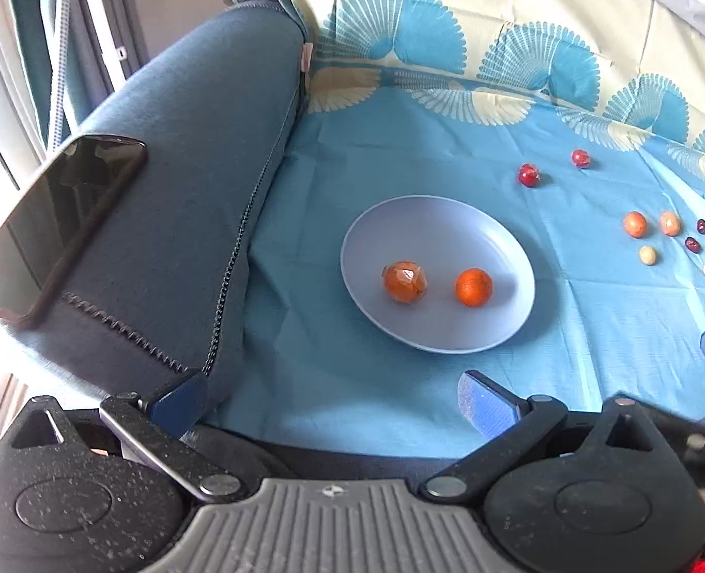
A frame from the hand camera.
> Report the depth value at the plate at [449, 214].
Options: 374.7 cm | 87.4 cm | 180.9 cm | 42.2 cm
42.2 cm
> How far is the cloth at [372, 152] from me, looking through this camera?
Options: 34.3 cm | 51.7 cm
51.7 cm
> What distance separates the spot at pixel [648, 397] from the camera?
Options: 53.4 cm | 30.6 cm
30.6 cm
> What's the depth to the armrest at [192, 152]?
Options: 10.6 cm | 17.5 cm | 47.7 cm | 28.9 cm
28.9 cm
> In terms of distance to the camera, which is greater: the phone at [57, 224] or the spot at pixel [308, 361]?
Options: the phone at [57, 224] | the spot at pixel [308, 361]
the spot at pixel [308, 361]
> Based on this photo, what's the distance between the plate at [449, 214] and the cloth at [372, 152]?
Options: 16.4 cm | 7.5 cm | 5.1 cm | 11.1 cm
16.4 cm
